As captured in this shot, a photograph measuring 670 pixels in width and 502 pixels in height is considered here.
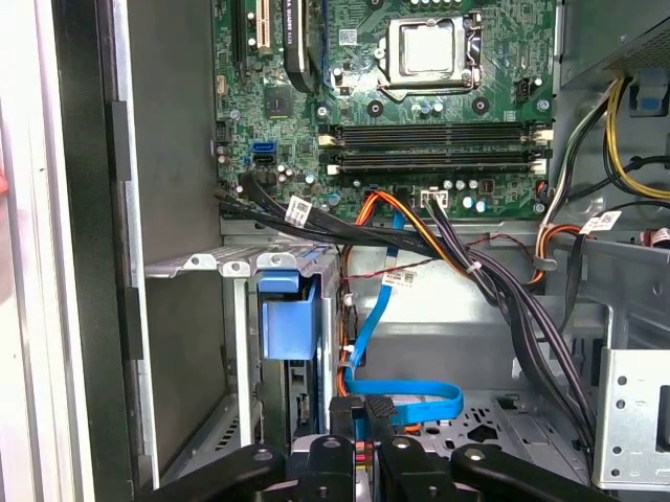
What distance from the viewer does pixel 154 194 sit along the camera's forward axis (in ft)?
0.74

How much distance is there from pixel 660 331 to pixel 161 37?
0.29m

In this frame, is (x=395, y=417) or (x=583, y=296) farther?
(x=583, y=296)

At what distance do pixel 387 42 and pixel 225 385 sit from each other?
29.2 centimetres

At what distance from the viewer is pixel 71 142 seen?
0.538ft

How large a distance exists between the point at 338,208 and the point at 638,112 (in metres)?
0.23

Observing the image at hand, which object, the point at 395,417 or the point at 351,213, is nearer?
the point at 395,417

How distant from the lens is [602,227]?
0.744 feet

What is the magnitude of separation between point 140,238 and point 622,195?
0.32 metres

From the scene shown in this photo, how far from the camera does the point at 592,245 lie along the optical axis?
0.23m

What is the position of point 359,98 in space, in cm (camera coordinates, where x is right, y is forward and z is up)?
(1.9, 30.5, 11.7)

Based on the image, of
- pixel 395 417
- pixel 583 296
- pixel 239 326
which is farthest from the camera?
pixel 583 296

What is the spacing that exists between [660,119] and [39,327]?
0.53 meters

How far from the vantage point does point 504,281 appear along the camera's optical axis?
0.25 metres

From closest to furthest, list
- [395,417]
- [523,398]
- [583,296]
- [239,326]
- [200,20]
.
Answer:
[395,417] < [239,326] < [583,296] < [200,20] < [523,398]

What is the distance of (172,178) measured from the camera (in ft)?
0.81

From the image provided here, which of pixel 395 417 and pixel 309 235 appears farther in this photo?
pixel 309 235

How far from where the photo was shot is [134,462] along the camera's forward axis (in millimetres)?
181

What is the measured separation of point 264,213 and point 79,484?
0.33m

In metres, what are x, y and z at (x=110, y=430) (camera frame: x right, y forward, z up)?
(-0.096, 0.178, -0.075)

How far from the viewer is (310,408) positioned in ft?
0.64

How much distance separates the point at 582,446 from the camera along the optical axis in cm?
20.3

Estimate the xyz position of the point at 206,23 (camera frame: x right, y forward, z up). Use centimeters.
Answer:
(-9.3, 30.1, 17.1)
